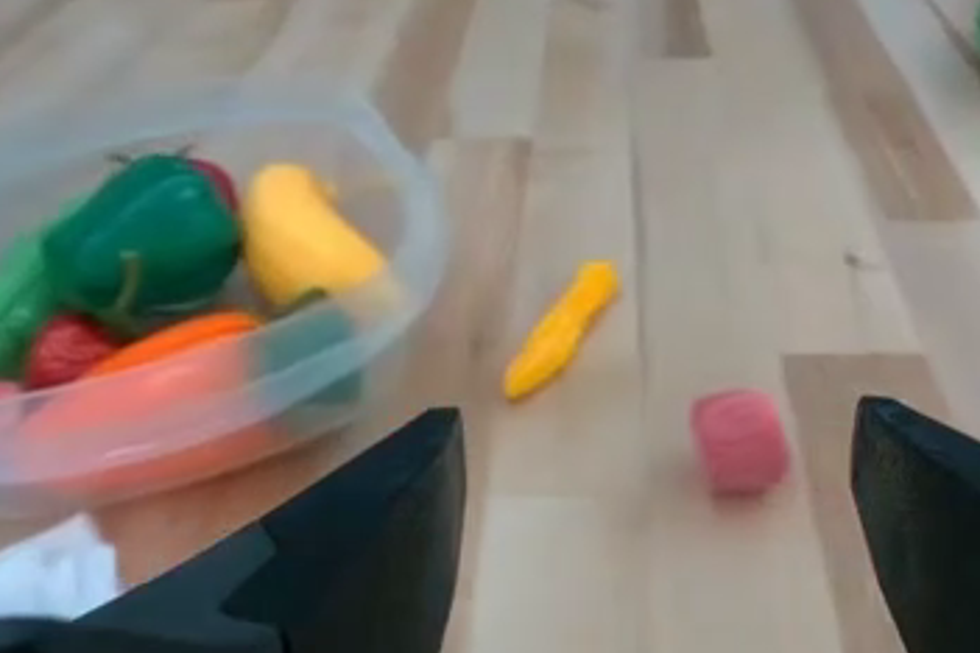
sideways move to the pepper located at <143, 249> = left 14.0 cm
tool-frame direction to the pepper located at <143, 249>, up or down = down
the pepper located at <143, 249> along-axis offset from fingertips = 16.4 cm
